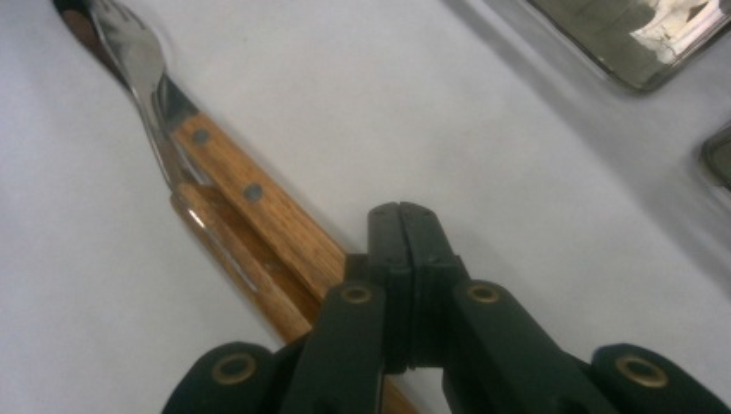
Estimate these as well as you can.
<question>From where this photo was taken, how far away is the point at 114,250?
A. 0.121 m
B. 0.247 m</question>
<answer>A</answer>
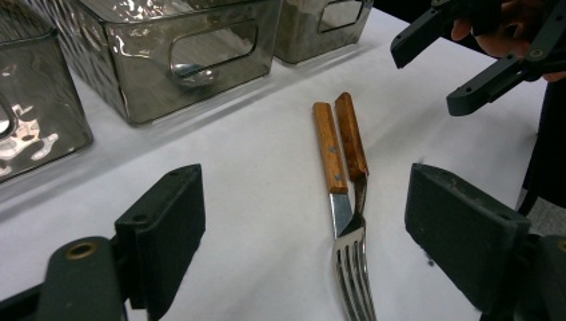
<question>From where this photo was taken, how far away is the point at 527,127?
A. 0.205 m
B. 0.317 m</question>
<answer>B</answer>
